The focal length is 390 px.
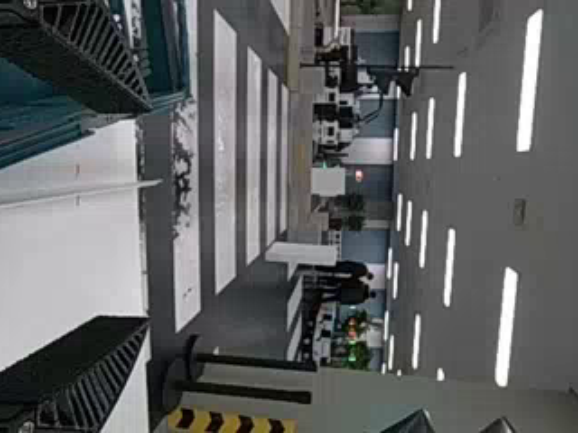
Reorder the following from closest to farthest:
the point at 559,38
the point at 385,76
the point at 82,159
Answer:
1. the point at 82,159
2. the point at 559,38
3. the point at 385,76

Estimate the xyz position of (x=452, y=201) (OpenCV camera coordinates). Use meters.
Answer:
(2.629, -0.248, 6.272)

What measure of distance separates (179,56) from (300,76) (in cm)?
633.3

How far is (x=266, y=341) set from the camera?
5347 millimetres

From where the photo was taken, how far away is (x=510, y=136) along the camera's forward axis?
13.326 ft

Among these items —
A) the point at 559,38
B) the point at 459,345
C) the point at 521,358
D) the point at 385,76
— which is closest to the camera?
the point at 559,38

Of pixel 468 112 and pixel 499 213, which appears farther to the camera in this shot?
pixel 468 112

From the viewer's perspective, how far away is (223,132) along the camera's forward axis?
3256 millimetres

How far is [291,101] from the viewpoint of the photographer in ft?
21.208

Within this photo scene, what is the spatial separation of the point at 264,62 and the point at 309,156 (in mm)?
3334

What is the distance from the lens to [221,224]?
3312mm

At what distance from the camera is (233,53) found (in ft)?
11.333

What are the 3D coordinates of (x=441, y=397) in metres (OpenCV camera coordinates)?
(1.042, 1.241, 2.657)

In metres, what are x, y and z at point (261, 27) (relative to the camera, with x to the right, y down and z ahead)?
(-0.314, -2.123, 4.374)

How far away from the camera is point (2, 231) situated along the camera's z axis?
0.393m

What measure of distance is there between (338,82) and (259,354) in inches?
253.04

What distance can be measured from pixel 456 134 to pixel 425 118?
9.571 feet

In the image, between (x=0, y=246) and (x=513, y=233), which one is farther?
(x=513, y=233)

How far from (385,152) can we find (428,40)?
4.546m

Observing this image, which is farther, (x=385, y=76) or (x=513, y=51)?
(x=385, y=76)

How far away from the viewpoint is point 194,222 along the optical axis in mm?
2743

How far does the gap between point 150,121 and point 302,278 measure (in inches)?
290.74

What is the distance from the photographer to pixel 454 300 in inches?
230.23
